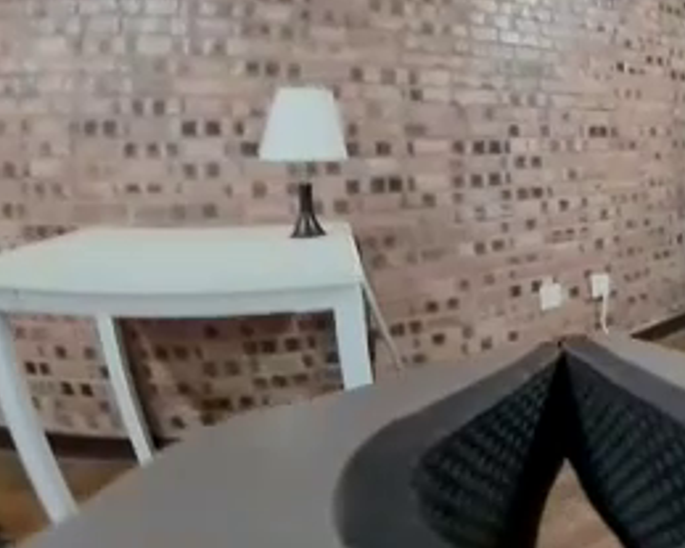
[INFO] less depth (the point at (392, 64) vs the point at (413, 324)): The point at (392, 64).
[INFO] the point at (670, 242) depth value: 1.4 meters.
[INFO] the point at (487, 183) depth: 1.3 meters.
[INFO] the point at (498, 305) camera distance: 1.4 meters.
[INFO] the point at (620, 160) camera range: 1.3 meters.
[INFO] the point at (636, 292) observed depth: 1.5 meters.
